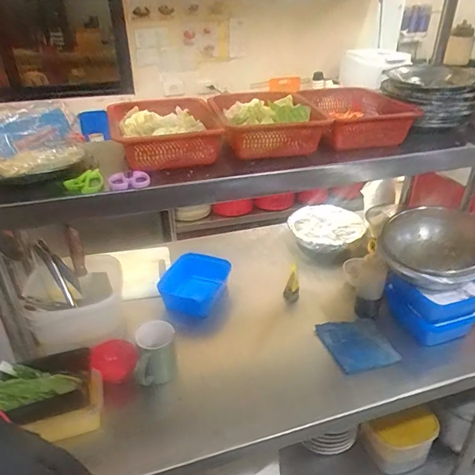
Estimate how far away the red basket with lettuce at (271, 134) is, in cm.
93.6
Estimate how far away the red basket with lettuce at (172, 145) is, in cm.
89.3
